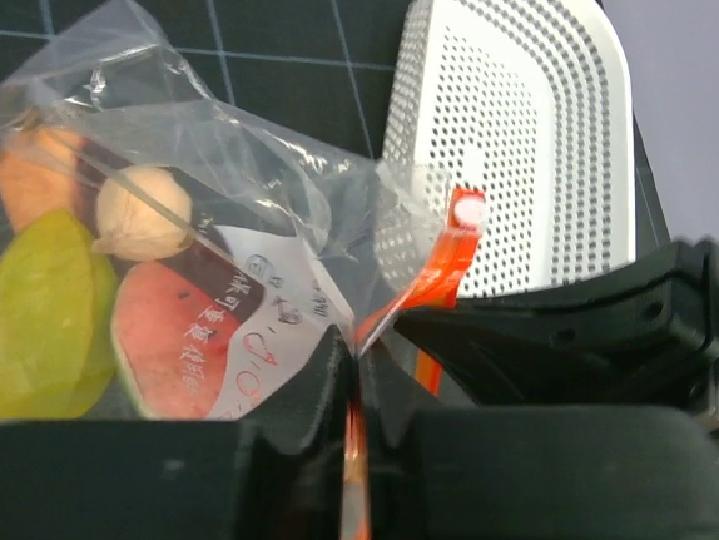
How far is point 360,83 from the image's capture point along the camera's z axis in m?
0.410

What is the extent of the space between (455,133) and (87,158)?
0.313 m

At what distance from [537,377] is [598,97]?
39.3 cm

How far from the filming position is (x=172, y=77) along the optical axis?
0.320 m

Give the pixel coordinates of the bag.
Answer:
(213,140)

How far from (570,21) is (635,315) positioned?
423 millimetres

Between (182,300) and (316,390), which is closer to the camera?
(316,390)

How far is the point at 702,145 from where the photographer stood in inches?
24.98

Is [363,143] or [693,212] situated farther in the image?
[693,212]

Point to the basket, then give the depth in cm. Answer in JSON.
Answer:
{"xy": [514, 128], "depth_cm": 49.6}

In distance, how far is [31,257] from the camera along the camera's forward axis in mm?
228

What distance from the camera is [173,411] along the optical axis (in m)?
0.204

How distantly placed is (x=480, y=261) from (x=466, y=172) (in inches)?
3.24

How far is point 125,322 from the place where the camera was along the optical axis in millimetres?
222

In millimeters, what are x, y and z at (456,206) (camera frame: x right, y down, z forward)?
(40, -26, 202)

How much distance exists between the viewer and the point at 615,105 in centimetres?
47.0

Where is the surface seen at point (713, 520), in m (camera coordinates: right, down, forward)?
(0.022, 0.016, 0.030)

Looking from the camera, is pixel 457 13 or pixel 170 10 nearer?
pixel 170 10

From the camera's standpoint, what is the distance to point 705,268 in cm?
17.3
